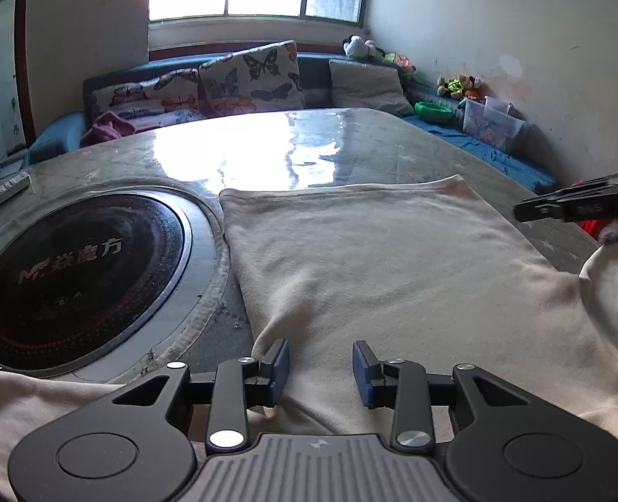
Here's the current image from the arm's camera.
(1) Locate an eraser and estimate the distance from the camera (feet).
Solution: There isn't an eraser in this view.
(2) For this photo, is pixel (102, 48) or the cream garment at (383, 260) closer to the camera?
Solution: the cream garment at (383, 260)
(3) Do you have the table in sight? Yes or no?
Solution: yes
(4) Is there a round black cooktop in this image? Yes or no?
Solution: yes
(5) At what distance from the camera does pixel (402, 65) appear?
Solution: roughly 7.2 feet
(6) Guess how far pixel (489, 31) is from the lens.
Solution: roughly 5.3 feet
